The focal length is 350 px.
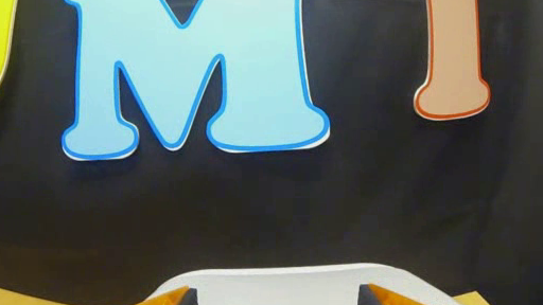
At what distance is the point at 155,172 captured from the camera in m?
0.421

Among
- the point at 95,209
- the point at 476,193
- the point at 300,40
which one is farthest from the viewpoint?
the point at 476,193

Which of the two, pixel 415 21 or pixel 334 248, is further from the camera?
pixel 334 248

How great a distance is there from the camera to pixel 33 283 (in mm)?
493

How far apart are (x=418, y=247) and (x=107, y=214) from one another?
1.661ft

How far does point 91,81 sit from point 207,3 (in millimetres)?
187

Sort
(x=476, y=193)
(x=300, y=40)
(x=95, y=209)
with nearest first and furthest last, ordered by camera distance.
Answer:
1. (x=300, y=40)
2. (x=95, y=209)
3. (x=476, y=193)

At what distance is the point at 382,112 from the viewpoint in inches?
16.77

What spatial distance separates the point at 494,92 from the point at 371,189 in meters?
0.281

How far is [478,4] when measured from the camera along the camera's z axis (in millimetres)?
405

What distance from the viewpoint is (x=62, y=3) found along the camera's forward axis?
371 mm

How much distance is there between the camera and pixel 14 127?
0.404 meters

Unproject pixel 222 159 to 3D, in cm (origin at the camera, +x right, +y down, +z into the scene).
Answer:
(-6.2, 1.0, 41.9)

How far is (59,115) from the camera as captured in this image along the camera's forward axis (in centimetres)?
40.2

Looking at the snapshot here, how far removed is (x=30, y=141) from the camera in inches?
16.13

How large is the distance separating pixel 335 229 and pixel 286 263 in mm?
94

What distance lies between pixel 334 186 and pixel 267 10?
276 mm

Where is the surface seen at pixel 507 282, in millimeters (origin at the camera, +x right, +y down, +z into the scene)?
(496, 314, 530)

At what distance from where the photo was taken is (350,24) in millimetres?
392

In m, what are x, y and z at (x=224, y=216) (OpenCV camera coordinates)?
(-0.065, 0.100, 0.448)

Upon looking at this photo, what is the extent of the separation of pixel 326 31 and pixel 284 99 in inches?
4.42

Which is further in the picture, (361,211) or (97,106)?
(361,211)

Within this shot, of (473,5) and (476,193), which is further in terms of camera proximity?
(476,193)
